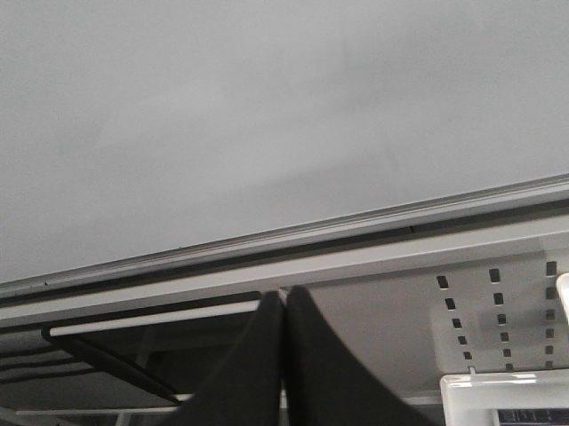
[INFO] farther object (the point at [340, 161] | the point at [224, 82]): the point at [340, 161]
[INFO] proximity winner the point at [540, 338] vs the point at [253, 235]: the point at [253, 235]
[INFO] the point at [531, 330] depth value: 426 mm
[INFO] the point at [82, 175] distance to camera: 287 mm
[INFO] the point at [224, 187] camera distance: 288 mm
